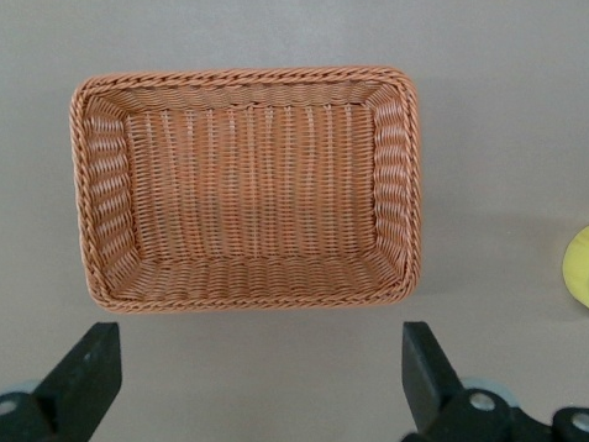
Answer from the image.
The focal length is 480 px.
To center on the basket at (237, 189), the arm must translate left.
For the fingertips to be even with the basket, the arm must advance 37.0 cm.
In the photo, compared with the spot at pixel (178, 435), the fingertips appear higher.
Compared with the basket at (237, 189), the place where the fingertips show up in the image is lower.
